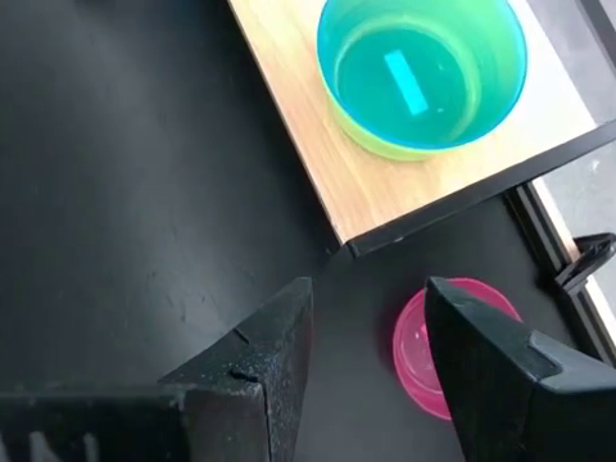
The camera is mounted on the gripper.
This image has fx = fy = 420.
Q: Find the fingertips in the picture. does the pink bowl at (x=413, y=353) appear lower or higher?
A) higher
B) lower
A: B) lower
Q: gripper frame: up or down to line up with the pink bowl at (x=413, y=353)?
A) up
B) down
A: B) down
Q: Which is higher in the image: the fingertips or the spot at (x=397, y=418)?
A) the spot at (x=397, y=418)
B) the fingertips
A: B) the fingertips
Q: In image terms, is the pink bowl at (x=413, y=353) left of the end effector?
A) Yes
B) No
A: B) No
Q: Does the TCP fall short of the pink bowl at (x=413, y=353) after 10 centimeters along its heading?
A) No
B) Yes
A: B) Yes
